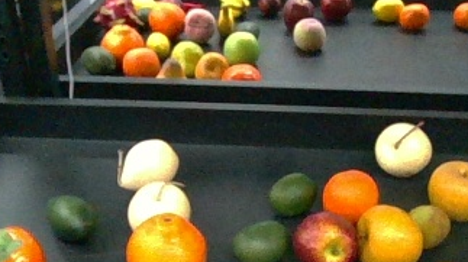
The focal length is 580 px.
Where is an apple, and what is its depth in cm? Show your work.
Pixel: (323, 238)
Endpoints: (293, 243), (357, 243)
Apparent size = 357 - 293 = 64 px
True size ≈ 7.9 cm
Distance from the camera = focal length × true size / apparent size = 580 × 7.9 / 64 = 71.6 cm
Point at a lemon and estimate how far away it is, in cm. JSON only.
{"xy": [387, 6], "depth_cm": 160.6}
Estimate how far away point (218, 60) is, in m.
1.256
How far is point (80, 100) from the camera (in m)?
1.038
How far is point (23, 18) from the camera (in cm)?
100.3
